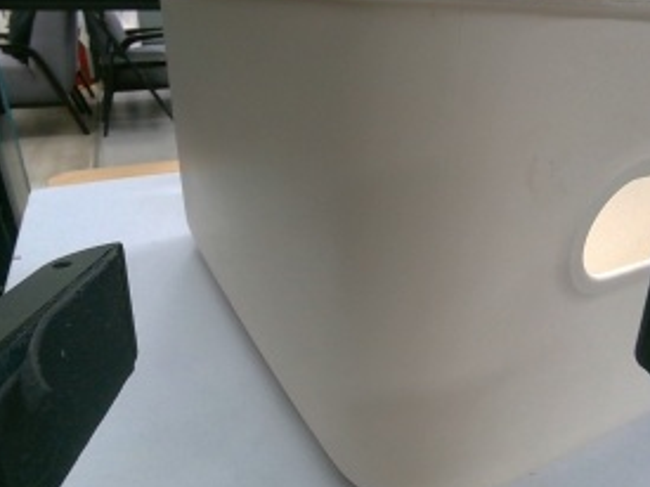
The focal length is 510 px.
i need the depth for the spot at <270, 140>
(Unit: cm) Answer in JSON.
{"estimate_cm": 16.2}
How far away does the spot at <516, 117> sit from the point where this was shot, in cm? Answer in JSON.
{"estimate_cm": 10.5}
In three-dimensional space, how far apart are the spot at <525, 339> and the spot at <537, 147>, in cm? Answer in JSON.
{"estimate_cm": 5.9}
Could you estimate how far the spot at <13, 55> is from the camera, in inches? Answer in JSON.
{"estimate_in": 96.0}
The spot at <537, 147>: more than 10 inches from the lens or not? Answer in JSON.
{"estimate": false}
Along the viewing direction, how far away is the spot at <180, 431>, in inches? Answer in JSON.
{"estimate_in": 8.2}
